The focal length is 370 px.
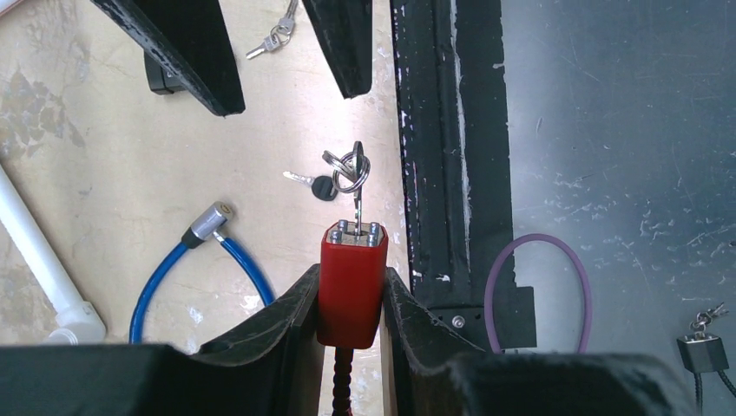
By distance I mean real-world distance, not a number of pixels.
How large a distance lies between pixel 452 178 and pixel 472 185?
0.87 inches

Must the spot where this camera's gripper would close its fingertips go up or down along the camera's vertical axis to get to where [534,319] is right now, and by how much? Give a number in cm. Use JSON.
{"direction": "down", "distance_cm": 9.1}

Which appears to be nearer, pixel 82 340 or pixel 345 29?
pixel 345 29

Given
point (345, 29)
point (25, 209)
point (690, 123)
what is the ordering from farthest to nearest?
point (25, 209)
point (690, 123)
point (345, 29)

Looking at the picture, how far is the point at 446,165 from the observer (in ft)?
1.305

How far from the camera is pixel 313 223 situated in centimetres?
41.3

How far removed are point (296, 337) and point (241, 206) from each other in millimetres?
367

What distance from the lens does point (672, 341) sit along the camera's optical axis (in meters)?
0.387

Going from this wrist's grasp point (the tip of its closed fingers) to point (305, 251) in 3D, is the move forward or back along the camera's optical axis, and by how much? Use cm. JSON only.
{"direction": "forward", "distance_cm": 26.7}

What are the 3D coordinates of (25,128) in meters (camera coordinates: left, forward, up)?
(0.405, 0.430, 0.096)

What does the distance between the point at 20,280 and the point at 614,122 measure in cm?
69.3

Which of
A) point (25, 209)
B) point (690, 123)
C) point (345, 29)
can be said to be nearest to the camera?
point (345, 29)

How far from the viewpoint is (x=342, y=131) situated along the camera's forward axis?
407mm

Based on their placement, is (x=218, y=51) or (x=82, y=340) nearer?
(x=218, y=51)

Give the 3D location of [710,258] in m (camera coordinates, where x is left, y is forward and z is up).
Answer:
(-0.348, 0.381, -0.049)

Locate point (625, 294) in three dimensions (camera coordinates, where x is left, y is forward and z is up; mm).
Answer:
(-264, 388, -87)

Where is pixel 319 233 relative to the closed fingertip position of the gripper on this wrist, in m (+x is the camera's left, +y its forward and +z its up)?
(0.052, 0.265, -0.001)

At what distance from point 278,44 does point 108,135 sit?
0.222m

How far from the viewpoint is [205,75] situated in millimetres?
101

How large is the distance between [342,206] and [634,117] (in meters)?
0.319

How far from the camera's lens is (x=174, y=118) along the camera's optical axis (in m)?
0.418

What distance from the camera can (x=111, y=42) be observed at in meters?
0.418

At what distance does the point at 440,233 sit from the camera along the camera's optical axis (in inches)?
15.78

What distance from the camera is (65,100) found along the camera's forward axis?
1.394 ft

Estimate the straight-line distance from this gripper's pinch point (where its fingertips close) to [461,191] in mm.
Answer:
272

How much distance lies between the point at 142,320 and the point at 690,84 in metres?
0.644
